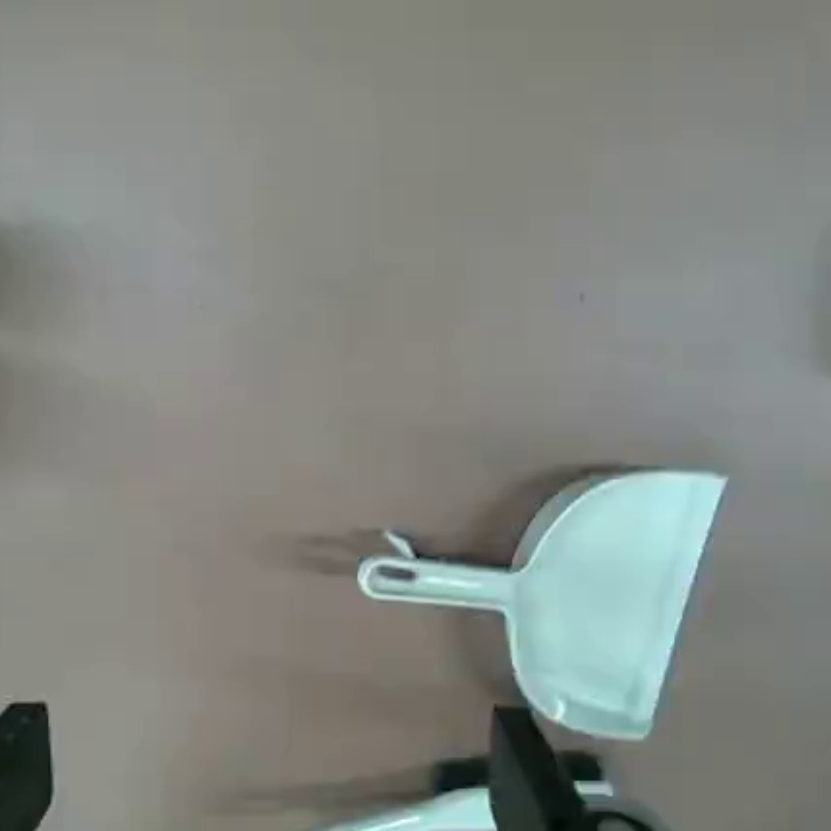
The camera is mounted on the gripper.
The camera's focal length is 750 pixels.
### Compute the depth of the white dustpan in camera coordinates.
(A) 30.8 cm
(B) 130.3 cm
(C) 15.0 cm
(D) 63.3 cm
D

